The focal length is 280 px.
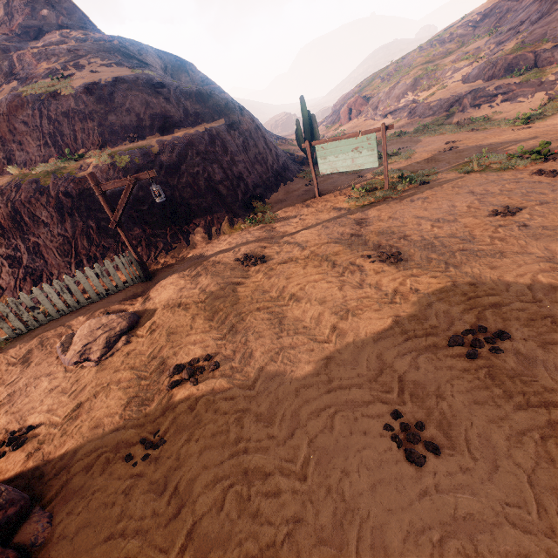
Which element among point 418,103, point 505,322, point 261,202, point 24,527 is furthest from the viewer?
point 418,103

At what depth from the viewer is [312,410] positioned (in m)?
3.51

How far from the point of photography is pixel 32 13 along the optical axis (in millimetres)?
23172

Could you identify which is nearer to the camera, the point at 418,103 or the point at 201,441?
the point at 201,441

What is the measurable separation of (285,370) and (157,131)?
1361 cm

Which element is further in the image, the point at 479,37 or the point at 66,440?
the point at 479,37

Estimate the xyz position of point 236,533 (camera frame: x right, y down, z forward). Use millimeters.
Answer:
(-398, 2389, 2623)

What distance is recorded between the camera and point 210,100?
50.4 feet

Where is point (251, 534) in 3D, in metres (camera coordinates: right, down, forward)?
(-0.25, 2.36, 2.59)

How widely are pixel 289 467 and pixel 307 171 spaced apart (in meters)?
16.1

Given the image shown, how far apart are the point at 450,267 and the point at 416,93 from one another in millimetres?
31564

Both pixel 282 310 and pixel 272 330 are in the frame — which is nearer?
pixel 272 330

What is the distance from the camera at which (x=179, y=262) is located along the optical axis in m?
8.80

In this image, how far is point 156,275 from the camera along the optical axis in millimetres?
8344

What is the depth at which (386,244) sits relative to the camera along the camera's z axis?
682 cm

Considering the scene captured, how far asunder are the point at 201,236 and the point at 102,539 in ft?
27.5

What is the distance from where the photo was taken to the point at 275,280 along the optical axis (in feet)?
21.7

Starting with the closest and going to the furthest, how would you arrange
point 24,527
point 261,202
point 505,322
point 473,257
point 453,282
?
point 24,527, point 505,322, point 453,282, point 473,257, point 261,202

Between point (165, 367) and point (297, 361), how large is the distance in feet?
7.94

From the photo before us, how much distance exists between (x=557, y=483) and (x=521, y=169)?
9970 millimetres

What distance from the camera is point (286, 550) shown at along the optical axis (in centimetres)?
243

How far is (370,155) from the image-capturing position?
33.3 feet

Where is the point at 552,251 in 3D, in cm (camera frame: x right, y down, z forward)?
(499, -50, 509)
